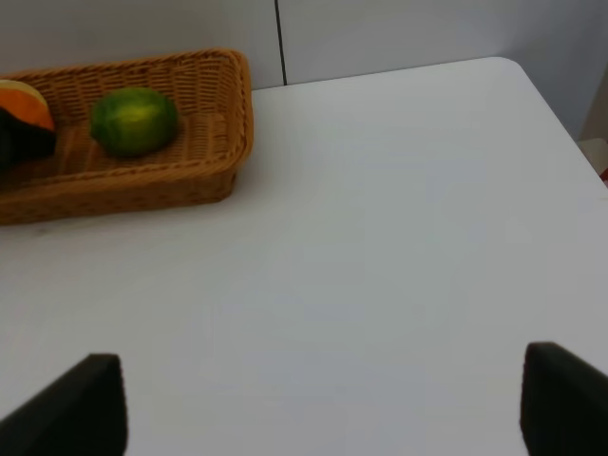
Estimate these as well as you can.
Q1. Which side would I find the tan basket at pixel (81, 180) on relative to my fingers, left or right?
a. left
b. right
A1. a

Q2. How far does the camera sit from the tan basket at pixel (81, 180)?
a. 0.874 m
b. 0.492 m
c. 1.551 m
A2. b

